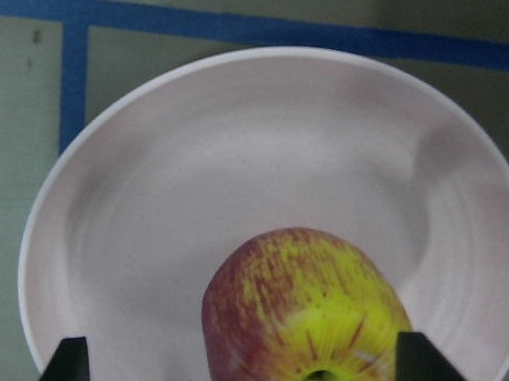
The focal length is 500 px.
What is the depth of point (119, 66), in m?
0.196
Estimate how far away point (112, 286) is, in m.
0.217
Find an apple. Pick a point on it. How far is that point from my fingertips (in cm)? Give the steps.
Where the fingertips would meet: pixel (237, 347), depth: about 16.0 cm
Apple: pixel (311, 327), depth: about 14.7 cm
Ahead = object depth - fingertip depth = 14.7 - 16.0 = -1.3 cm
Right of the fingertips: about 2.1 cm
Down from the fingertips: about -1.1 cm
Distance = sqrt(ahead^2 + right^2 + down^2) = sqrt((-1.3)^2 + 2.1^2 + (-1.1)^2) = 2.7 cm
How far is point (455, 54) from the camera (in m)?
0.191
